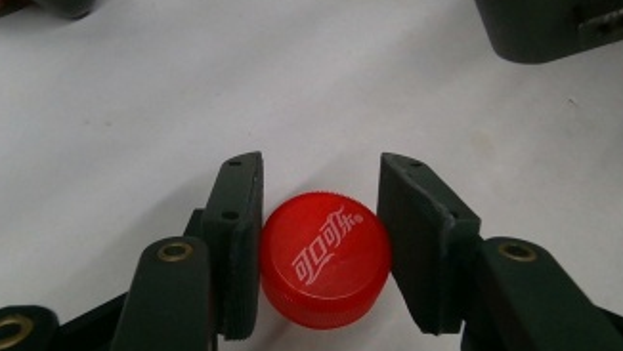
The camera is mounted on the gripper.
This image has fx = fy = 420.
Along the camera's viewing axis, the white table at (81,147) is 11.5 cm out.
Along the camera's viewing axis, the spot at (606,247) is 14.8 cm out.
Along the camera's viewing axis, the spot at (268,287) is 8.7 cm out.
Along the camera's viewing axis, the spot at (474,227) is 7.8 cm out.
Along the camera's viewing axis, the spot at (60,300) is 10.1 cm out.
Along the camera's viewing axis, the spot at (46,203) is 10.8 cm out.
